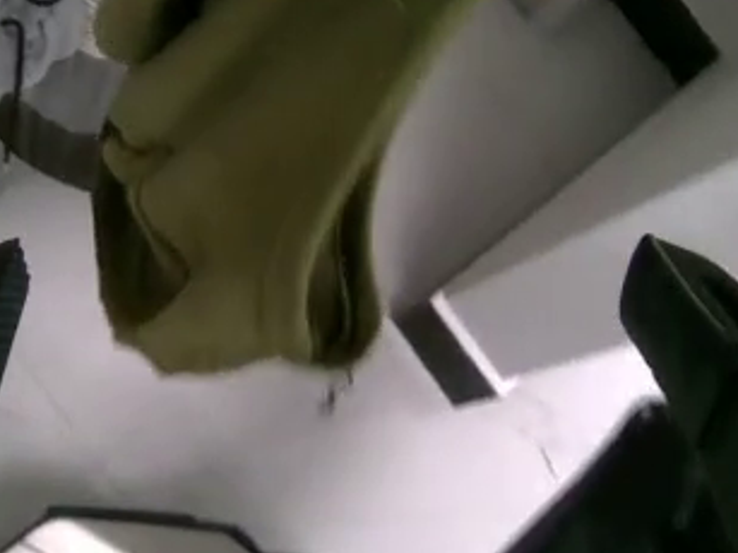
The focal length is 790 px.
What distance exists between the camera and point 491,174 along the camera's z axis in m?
1.212

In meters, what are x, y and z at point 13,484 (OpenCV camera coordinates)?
(-0.369, 0.217, 0.763)

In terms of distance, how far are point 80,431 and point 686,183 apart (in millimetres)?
632

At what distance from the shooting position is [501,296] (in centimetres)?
89.3

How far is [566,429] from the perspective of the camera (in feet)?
3.695

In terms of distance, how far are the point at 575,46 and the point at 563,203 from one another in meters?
0.518

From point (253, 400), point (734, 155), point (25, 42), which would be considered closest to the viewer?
point (25, 42)

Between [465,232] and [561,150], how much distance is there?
0.851 ft

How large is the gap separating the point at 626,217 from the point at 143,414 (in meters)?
0.537

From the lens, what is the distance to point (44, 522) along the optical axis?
0.544 metres

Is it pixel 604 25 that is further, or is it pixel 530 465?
pixel 604 25

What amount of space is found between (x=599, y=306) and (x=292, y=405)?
37.4 cm

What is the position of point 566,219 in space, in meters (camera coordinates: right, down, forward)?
(0.206, -0.059, 0.864)

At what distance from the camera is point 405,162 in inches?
44.71

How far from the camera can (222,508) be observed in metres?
0.866

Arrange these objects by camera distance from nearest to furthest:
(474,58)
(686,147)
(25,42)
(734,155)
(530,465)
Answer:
(25,42)
(734,155)
(686,147)
(530,465)
(474,58)

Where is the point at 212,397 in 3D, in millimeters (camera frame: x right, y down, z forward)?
(-183, 143, 895)

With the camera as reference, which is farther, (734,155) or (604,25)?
(604,25)

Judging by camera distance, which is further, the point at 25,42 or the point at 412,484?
the point at 412,484

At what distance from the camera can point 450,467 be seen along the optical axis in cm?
102.1

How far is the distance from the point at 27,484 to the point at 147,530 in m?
0.266

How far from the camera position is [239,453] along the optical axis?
895mm

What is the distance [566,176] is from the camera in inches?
50.25
